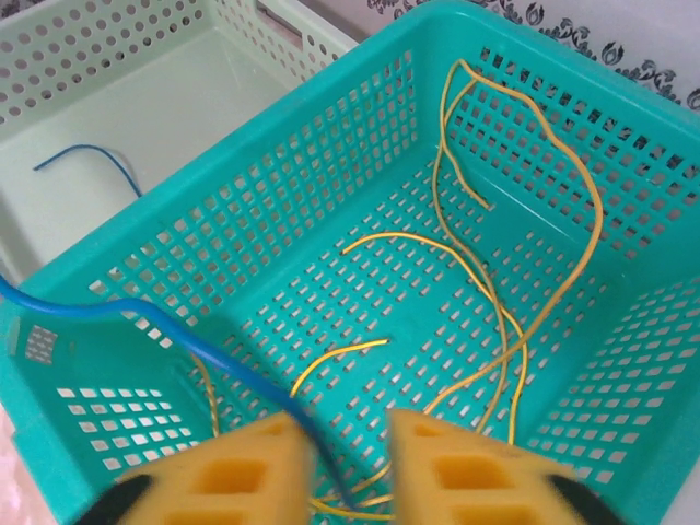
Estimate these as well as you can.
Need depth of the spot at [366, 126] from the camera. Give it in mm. 303
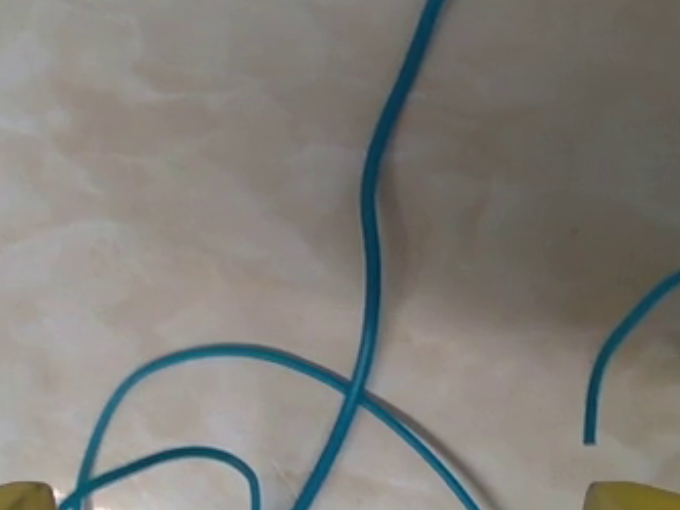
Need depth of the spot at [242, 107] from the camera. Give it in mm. 162
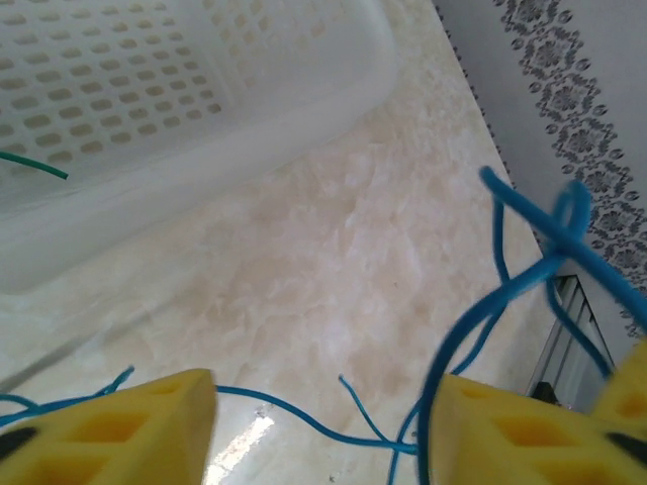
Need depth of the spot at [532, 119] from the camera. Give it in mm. 535
